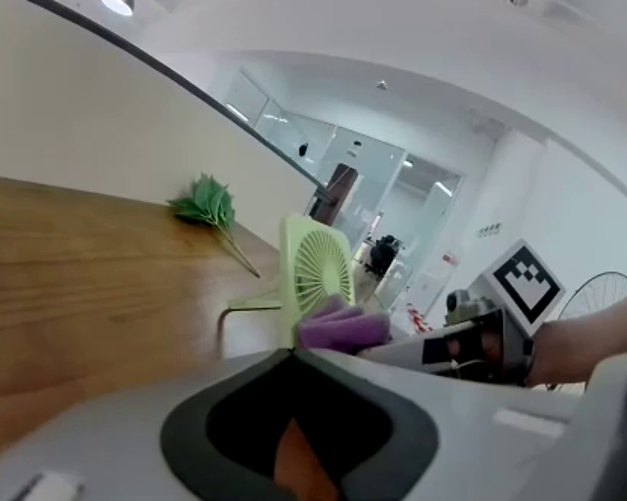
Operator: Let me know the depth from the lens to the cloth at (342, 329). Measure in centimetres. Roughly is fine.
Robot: 17 centimetres
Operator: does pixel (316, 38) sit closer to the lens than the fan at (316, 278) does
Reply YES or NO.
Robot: NO
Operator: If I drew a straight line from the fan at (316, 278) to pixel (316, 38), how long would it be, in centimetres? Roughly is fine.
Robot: 247 centimetres
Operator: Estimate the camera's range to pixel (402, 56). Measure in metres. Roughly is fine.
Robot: 1.41 metres
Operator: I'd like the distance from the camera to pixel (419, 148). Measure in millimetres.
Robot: 3079 millimetres
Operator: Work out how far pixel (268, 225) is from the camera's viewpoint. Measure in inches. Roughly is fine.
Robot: 35 inches
